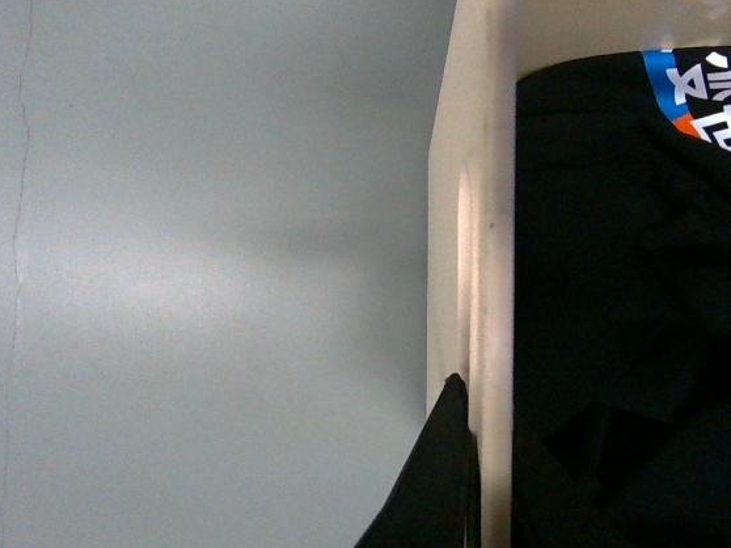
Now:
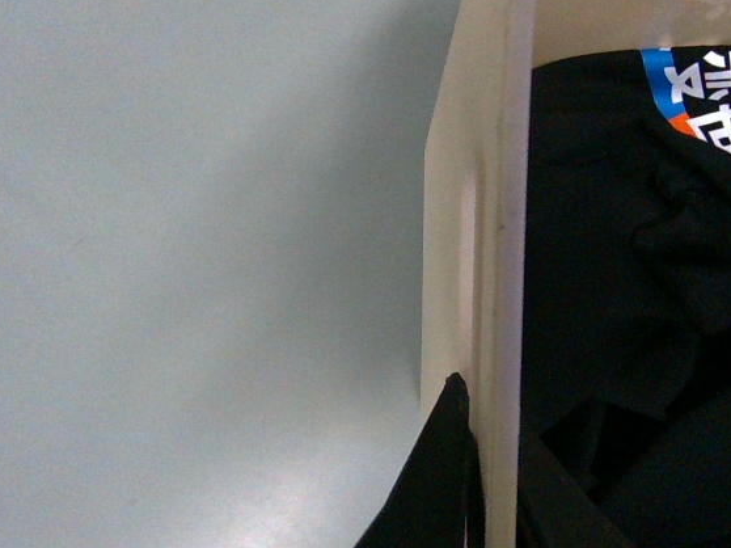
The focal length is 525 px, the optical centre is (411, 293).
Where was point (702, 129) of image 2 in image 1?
[706, 129]
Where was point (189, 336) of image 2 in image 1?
[174, 339]
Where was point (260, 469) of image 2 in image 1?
[250, 474]
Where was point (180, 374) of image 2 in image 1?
[166, 378]
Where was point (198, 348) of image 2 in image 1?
[184, 351]
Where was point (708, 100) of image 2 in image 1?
[711, 100]
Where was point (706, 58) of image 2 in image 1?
[709, 59]
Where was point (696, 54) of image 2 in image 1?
[698, 55]
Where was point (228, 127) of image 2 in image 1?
[211, 122]
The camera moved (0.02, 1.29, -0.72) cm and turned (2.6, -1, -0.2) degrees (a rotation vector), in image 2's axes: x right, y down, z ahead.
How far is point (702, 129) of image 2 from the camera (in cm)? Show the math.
In image 1: (706, 129)
Lens distortion: small
Without the rotation = (706, 129) rotated by (-2.6, 1, 0.2) degrees = (715, 154)
Disparity in y = 154 - 129 = 25 px
Pixels from centre = 154 - 293 = -139 px
Depth = (focal length * move down - pixels from centre * move ahead) / disparity = (525 * 1.29 - (-139) * (-0.72)) / 25 = (677.25 - 100.08) / 25 = 577.17 / 25 = 23.1 cm
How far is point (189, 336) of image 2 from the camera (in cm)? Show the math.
In image 1: (174, 339)
Lens distortion: small
Without the rotation = (174, 339) rotated by (-2.6, 1, 0.2) degrees = (184, 362)
Disparity in y = 362 - 336 = 26 px
Pixels from centre = 362 - 293 = 69 px
Depth = (focal length * move down - pixels from centre * move ahead) / disparity = (525 * 1.29 - 69 * (-0.72)) / 26 = (677.25 - (-49.68)) / 26 = 726.93 / 26 = 28.0 cm
